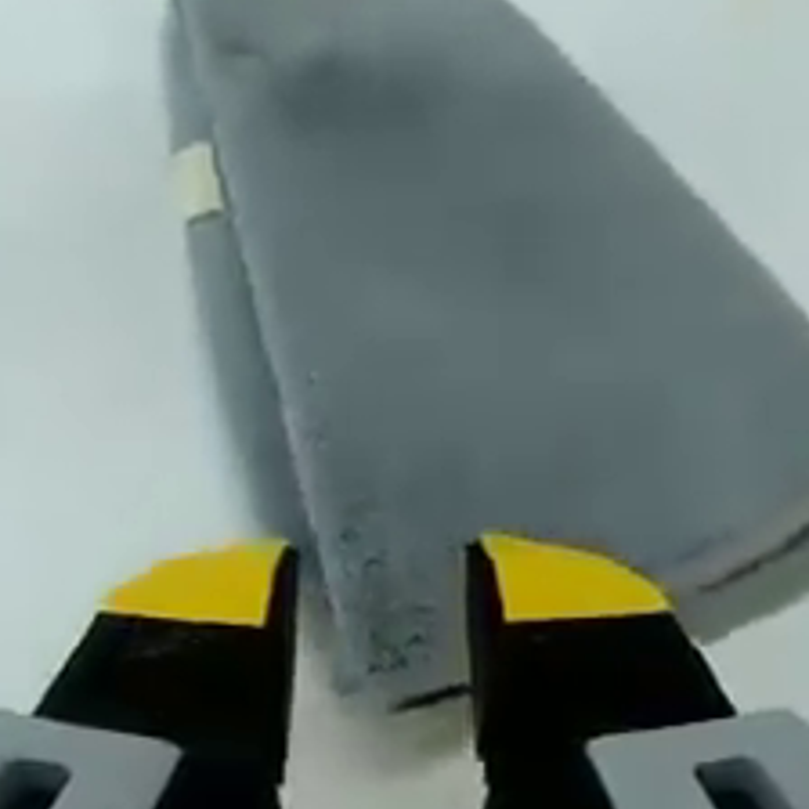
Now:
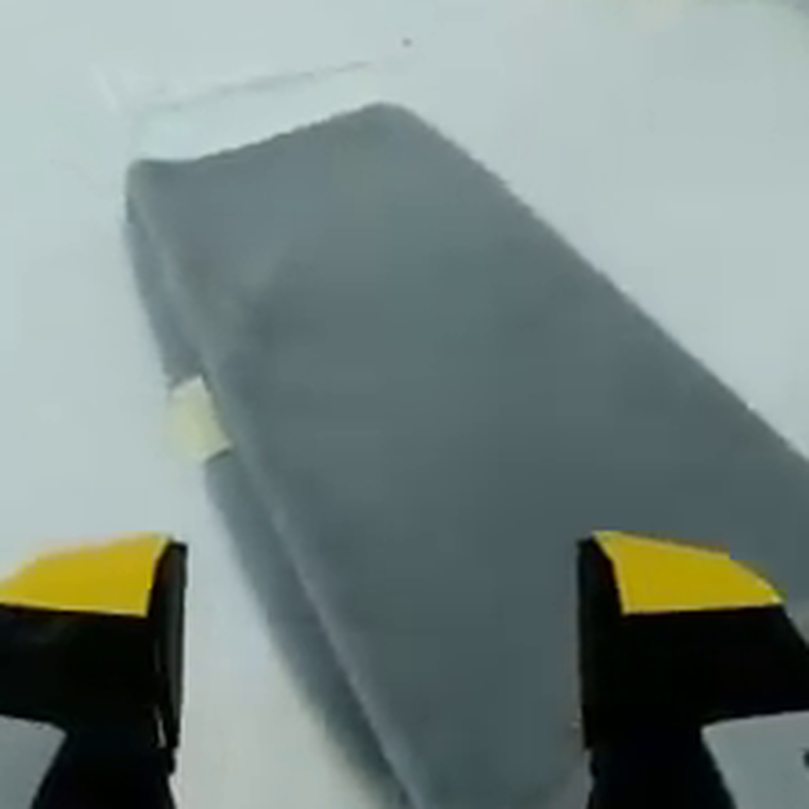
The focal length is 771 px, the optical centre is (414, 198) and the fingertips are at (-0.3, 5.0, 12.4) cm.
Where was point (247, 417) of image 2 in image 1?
[246, 184]
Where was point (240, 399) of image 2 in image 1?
[243, 166]
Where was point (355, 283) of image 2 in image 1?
[386, 91]
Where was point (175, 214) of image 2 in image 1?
[217, 6]
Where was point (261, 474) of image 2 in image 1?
[248, 238]
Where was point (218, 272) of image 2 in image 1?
[248, 57]
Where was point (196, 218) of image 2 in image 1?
[238, 11]
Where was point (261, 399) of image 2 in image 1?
[265, 173]
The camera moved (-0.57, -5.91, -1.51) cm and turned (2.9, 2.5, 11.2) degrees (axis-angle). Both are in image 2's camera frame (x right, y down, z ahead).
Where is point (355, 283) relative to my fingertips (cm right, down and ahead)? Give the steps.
Match in image 1: (386, 91)
Lens distortion: small
With the camera's turn undone = (386, 91) rotated by (-2.9, -2.5, -11.2) degrees = (336, 141)
Shift in y = 141 − 283 = -142 px
Pixels from centre = 141 − 198 = -57 px
Depth = (focal length × move down − pixels from centre × move ahead) / shift = (771 × (-5.91) − (-57) × (-1.51)) / (-142) = (-4556.61 − 86.07) / (-142) = -4642.68 / (-142) = 32.7 cm
Right of the camera = (x − centre x) × depth / focal length = (355 − 414) × 32.7 / 771 = -2.5 cm
Down from the camera = (y − centre y) × depth / focal length = (283 − 198) × 32.7 / 771 = 3.6 cm
Offset = (right, down, depth) − fingertips = (-2.5, 3.6, 32.7) − (-0.3, 5.0, 12.4) = (-2.2, -1.4, 20.3) cm
Between the fingers? no
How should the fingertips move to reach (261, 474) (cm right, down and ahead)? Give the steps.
Match in image 1: (248, 238)
Lens distortion: too large to triangulate
Estimated depth ≈ 24.1 cm
Right of the camera ≈ -5.1 cm
Down from the camera ≈ 9.2 cm
Offset = (right, down, depth) − fingertips = (-5.1, 9.2, 24.1) − (-0.3, 5.0, 12.4) = (-4.8, 4.2, 11.7) cm
Between the fingers? no
